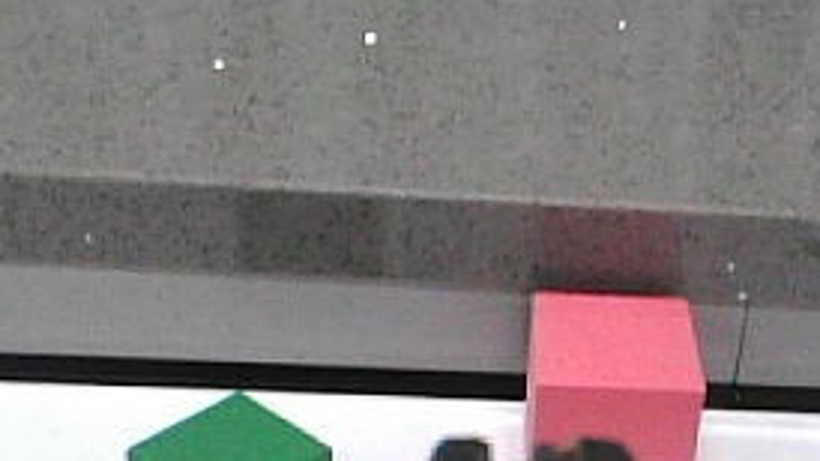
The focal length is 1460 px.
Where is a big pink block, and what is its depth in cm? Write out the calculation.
Position in the image: (615, 369)
Edge pixels: (528, 396), (698, 410)
Size in pixels = √((698 − 528)² + (410 − 396)²) = 171 px
Real size ≈ 5.9 cm
Distance = focal length × real size ÷ size in pixels = 1460 × 5.9 ÷ 171 = 50.4 cm
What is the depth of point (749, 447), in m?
0.578
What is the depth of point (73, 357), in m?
0.590
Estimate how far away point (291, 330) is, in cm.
58.3
